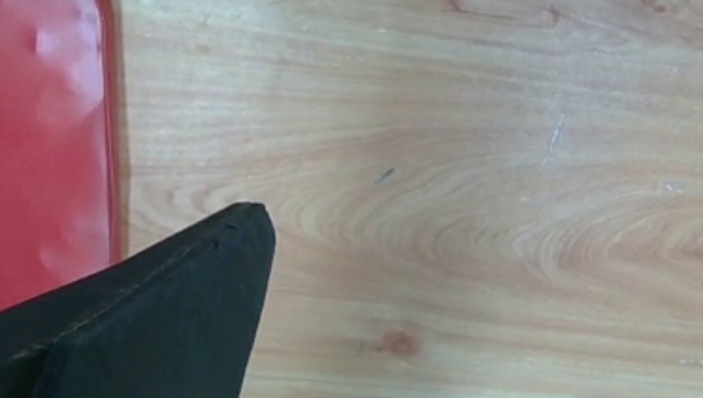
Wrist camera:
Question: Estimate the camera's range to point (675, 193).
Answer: 31.1 centimeters.

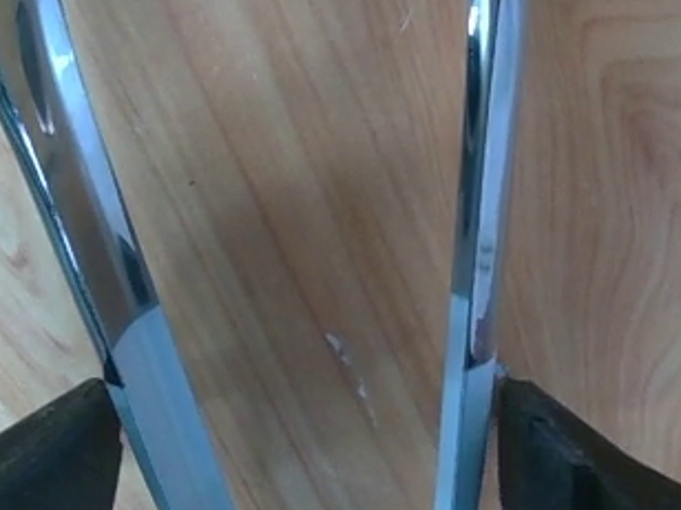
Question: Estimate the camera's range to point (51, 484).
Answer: 11.4 centimeters.

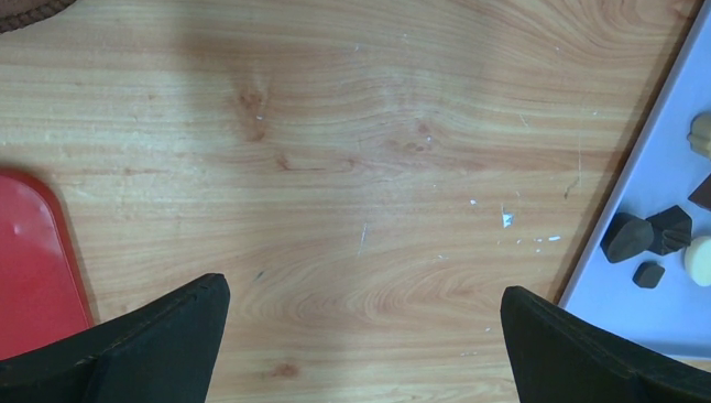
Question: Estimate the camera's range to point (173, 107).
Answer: 23.3 centimeters.

